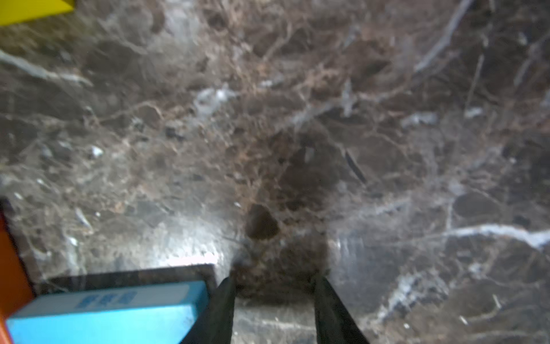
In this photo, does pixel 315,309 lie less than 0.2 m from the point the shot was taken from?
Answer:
Yes.
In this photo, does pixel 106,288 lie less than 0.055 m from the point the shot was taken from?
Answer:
No.
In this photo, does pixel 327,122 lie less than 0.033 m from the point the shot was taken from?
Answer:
No.
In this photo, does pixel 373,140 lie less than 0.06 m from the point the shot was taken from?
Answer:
No.
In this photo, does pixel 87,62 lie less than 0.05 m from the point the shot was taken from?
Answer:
No.
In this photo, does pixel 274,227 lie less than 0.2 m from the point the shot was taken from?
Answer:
Yes.
